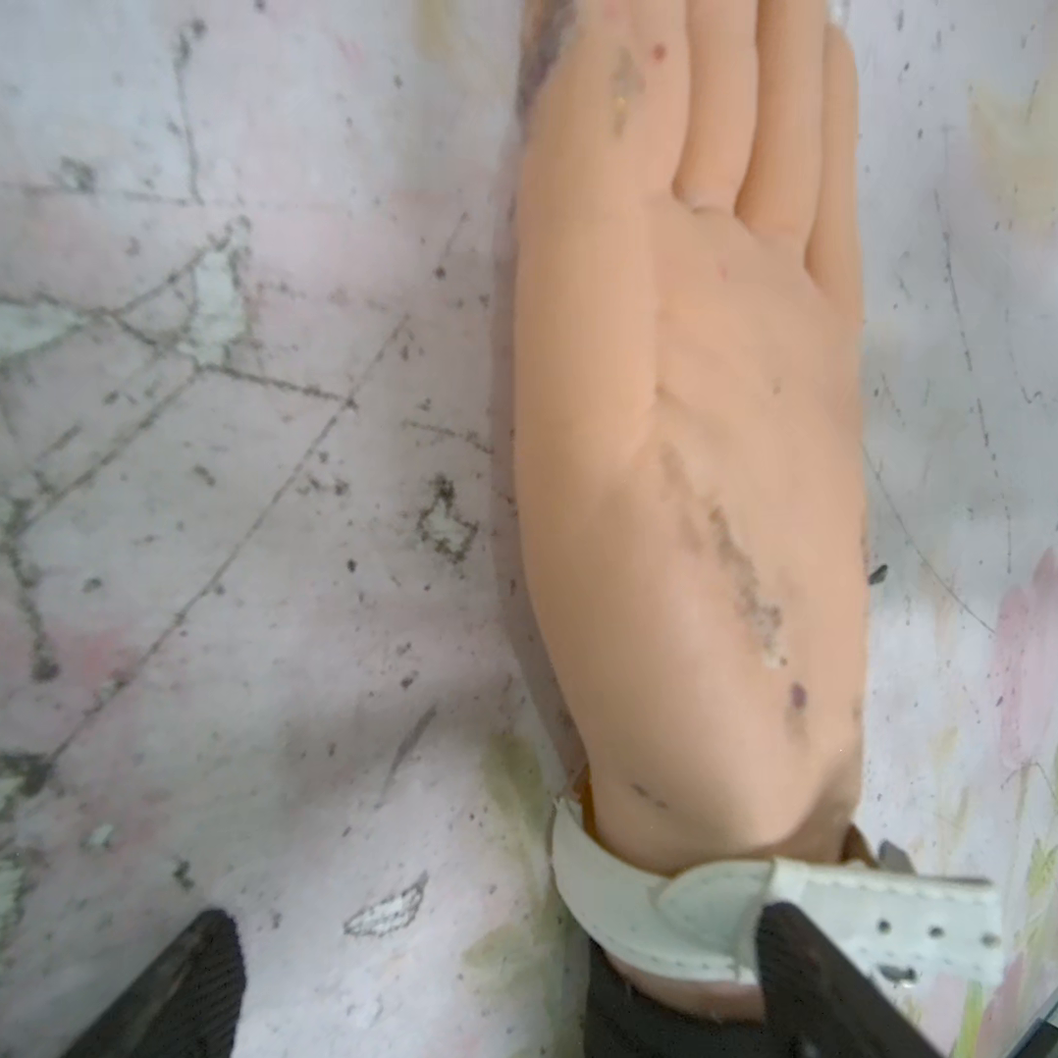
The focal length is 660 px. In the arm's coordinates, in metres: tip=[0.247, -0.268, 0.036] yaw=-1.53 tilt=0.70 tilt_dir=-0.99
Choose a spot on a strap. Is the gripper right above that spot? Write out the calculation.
Strap: pixel (702, 922)
Where the gripper would land: (417, 870)
Error right in the picture ≈ 0.023 m
Error up in the picture ≈ 0.004 m
Picture right, in the arm's axes = (cos(yaw), sin(yaw)) = (cos(-1.53), sin(-1.53)) = (0.041, -0.999)
Picture up, in the arm's axes = (-sin(yaw), cos(yaw)) = (0.999, 0.041)
Move = error right × picture right + error up × picture up = 0.023 × (0.041, -0.999) + 0.004 × (0.999, 0.041) = (0.005, -0.023) m
Target = tip + move = (0.247, -0.268) + (0.005, -0.023) = (0.252, -0.291) m
Length of the move = √(0.005² + (-0.023)²) = 0.024 m
Lined up (within 0.02 m)? 0.024 ≥ 0.02, so no
